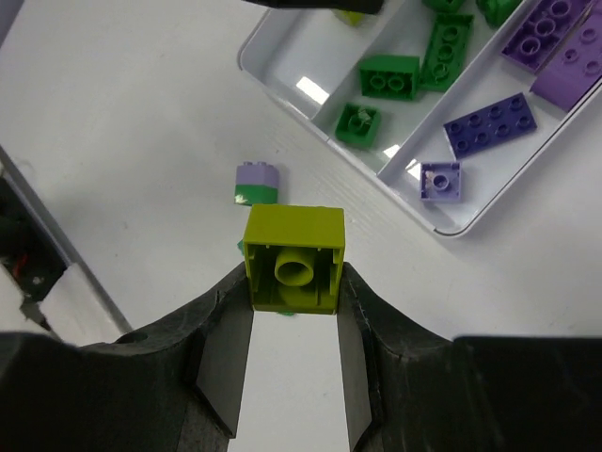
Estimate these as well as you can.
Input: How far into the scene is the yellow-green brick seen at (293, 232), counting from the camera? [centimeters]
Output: About 11.9 centimeters
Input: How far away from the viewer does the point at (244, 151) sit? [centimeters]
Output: About 40.0 centimeters
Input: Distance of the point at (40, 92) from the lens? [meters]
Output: About 0.534 meters
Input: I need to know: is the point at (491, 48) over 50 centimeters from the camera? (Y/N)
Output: N
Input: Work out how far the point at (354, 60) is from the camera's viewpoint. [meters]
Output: About 0.353 meters
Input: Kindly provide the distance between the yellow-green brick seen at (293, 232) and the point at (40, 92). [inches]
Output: About 23.6 inches
